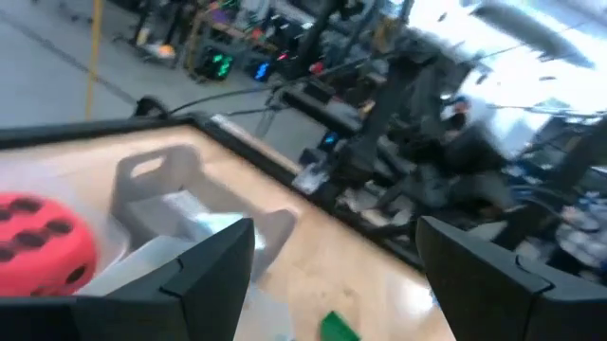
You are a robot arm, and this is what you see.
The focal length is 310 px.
The depth of the red die at column 43, row 241 is 8.0 inches.
Of the surface at column 31, row 232 and the surface at column 60, row 181, the shallower in depth is the surface at column 31, row 232.
The surface at column 176, row 100 appears at a camera distance of 127.5 inches.
From the camera's viewpoint, the closer of the surface at column 255, row 229 and the surface at column 33, row 43 is the surface at column 255, row 229.
Relative to the camera, the surface at column 369, row 286 sits at a depth of 20.6 inches.
From the viewpoint of this photo, the surface at column 207, row 50 is 178.8 inches away.
The surface at column 369, row 286 and the red die at column 43, row 241 sit about 17.8 inches from each other.
